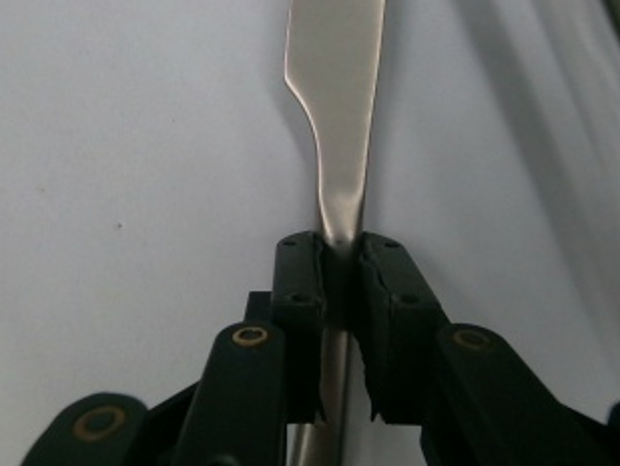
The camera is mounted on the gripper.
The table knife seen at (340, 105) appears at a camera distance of 9 cm.
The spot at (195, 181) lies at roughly 11 cm from the camera.
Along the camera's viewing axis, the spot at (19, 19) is 10 cm out.
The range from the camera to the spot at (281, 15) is 10 cm.
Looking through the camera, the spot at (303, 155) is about 10 cm away.
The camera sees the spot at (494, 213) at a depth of 11 cm.
